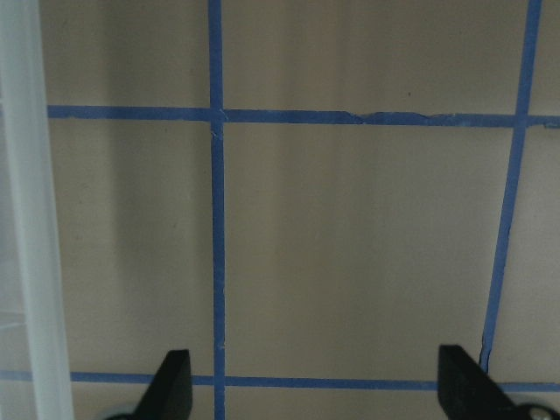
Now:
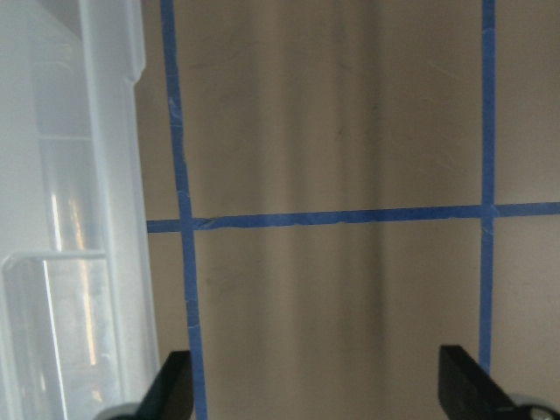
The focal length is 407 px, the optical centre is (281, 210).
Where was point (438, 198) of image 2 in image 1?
[167, 98]
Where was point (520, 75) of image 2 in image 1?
out of view
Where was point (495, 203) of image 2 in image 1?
[224, 107]
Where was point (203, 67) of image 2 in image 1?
out of view
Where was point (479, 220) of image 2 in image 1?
[208, 124]
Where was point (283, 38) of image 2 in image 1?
out of view
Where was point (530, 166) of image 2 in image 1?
[258, 71]
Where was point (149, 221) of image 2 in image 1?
out of view
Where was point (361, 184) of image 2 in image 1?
[89, 78]
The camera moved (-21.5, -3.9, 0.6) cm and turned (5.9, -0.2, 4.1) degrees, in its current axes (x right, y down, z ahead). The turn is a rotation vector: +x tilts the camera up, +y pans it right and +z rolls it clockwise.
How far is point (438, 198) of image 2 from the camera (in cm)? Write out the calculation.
Match in image 1: (167, 98)
Lens distortion: small
Without the rotation = (167, 98) rotated by (-5.9, 0.2, -4.1) degrees = (165, 150)
Shift in x = 165 - 438 = -273 px
Pixels from centre = 165 - 281 = -116 px
Depth = (focal length * move right - pixels from centre * move ahead) / shift = (407 * (-21.5) - (-116) * 0.6) / (-273) = (-8750.5 - (-69.6)) / (-273) = -8680.9 / (-273) = 31.8 cm
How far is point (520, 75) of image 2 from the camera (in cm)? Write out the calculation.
Match in image 1: out of view, so can't triangulate
Depth by eye: about 30.4 cm
